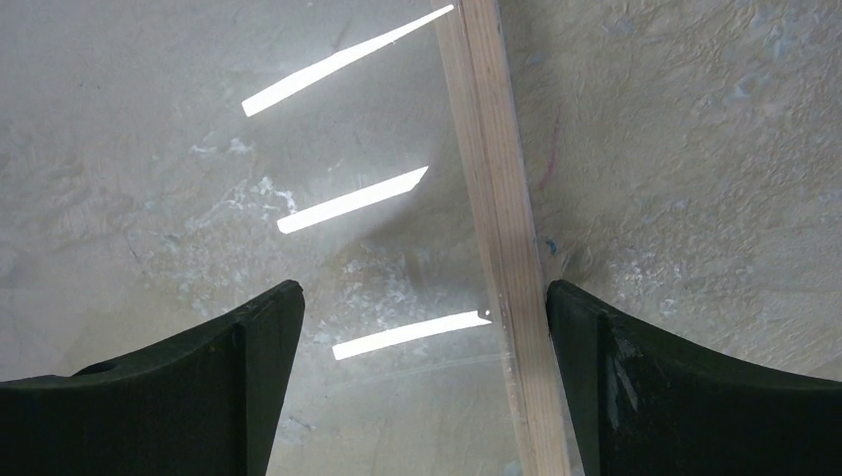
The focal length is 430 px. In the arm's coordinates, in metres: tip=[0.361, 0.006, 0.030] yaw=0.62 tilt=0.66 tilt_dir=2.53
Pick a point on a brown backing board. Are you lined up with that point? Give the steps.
Brown backing board: at (472, 45)
Going straight down, the gripper lands at: (437, 270)
Offset right in the image: about 0.013 m
Offset up in the image: about 0.080 m
Image right, in the arm's axes = (cos(yaw), sin(yaw)) = (cos(0.62), sin(0.62)) = (0.814, 0.581)
Image up, in the arm's axes = (-sin(yaw), cos(yaw)) = (-0.581, 0.814)
Move = offset right * image right + offset up * image up = 0.013 * (0.814, 0.581) + 0.080 * (-0.581, 0.814) = (-0.036, 0.073) m
Target = tip + move = (0.361, 0.006) + (-0.036, 0.073) = (0.325, 0.079) m
Distance to move = sqrt((-0.036)^2 + 0.073^2) = 0.081 m
Lined up (within 0.02 m)? 0.081 >= 0.02, so no
